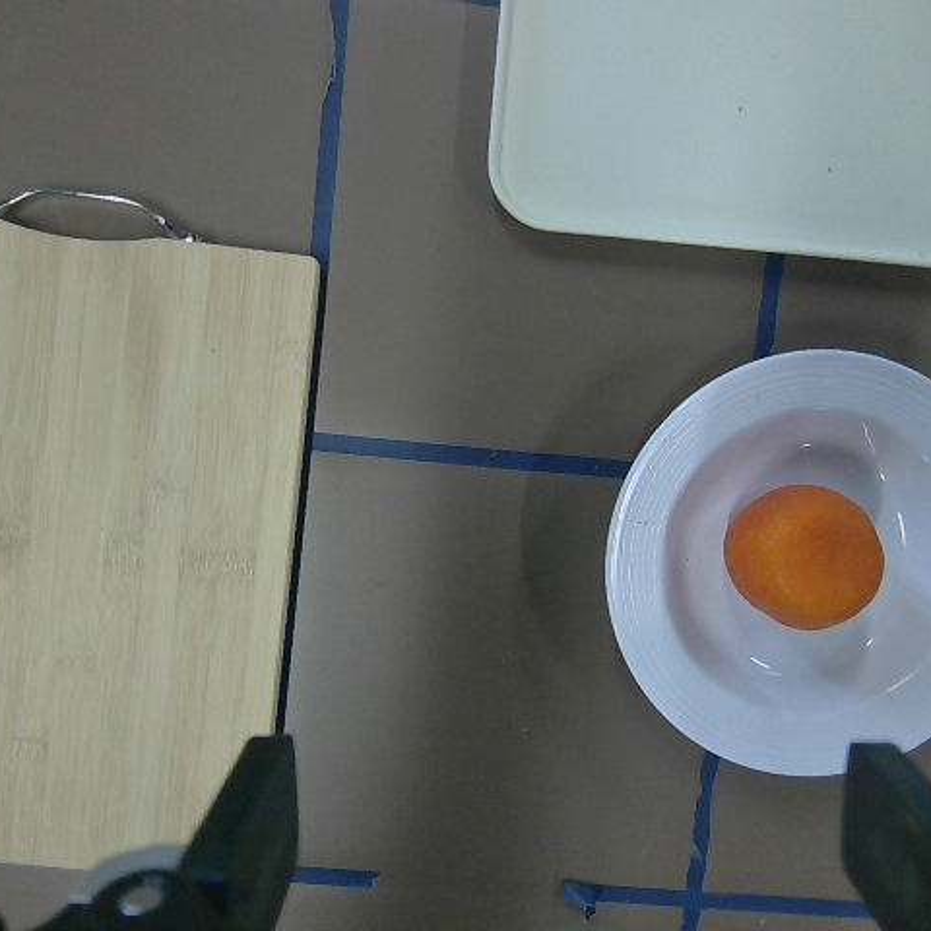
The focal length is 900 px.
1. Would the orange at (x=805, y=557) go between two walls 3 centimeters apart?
no
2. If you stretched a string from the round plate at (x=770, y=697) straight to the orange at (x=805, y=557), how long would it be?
9.3 centimeters
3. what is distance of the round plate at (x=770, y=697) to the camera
48.5 centimeters
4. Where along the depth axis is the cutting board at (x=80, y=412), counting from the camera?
46.2 centimeters
